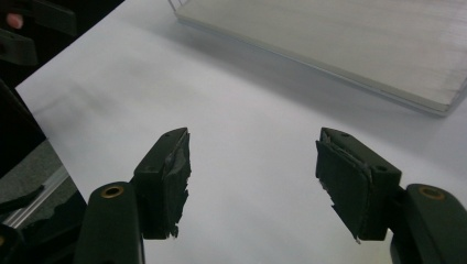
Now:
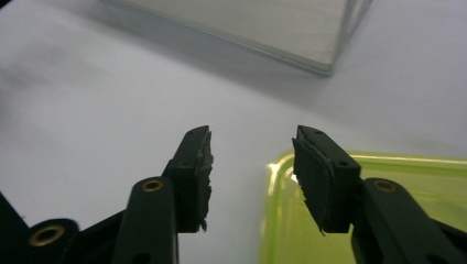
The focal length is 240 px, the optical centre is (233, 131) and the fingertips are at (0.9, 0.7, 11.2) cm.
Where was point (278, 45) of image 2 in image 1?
[378, 78]
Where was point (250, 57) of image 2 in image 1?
[343, 89]
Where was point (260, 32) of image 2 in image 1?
[356, 62]
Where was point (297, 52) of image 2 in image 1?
[404, 87]
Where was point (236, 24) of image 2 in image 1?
[326, 52]
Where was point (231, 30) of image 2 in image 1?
[321, 58]
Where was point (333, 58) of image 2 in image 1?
[452, 97]
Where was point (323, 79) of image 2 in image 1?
[437, 121]
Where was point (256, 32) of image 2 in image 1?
[350, 62]
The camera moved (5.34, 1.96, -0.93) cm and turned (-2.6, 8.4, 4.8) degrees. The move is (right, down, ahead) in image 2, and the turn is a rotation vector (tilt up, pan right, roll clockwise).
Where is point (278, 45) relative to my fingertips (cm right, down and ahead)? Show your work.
Same point in image 1: (378, 78)
Lens distortion: small
With the camera's turn undone = (378, 78) rotated by (2.6, -8.4, -4.8) degrees = (330, 61)
Shift in x = 330 - 278 = 52 px
Pixels from centre = 330 - 233 = 97 px
Depth = (focal length * move right - pixels from centre * move ahead) / shift = (240 * 5.34 - 97 * (-0.93)) / 52 = (1281.6 - (-90.21)) / 52 = 1371.81 / 52 = 26.4 cm
Right of the camera = (x - centre x) * depth / focal length = (278 - 233) * 26.4 / 240 = 5.0 cm
Down from the camera = (y - centre y) * depth / focal length = (45 - 131) * 26.4 / 240 = -9.5 cm
Offset = (right, down, depth) - fingertips = (5.0, -9.5, 26.4) - (0.9, 0.7, 11.2) = (4.1, -10.2, 15.2) cm
Between the fingers? no
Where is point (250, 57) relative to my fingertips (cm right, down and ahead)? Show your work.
Same point in image 1: (343, 89)
Lens distortion: small
With the camera's turn undone = (343, 89) rotated by (2.6, -8.4, -4.8) degrees = (300, 73)
Shift in x = 300 - 250 = 50 px
Pixels from centre = 300 - 233 = 67 px
Depth = (focal length * move right - pixels from centre * move ahead) / shift = (240 * 5.34 - 67 * (-0.93)) / 50 = (1281.6 - (-62.31)) / 50 = 1343.91 / 50 = 26.9 cm
Right of the camera = (x - centre x) * depth / focal length = (250 - 233) * 26.9 / 240 = 1.9 cm
Down from the camera = (y - centre y) * depth / focal length = (57 - 131) * 26.9 / 240 = -8.3 cm
Offset = (right, down, depth) - fingertips = (1.9, -8.3, 26.9) - (0.9, 0.7, 11.2) = (1.0, -9.0, 15.7) cm
Between the fingers? no
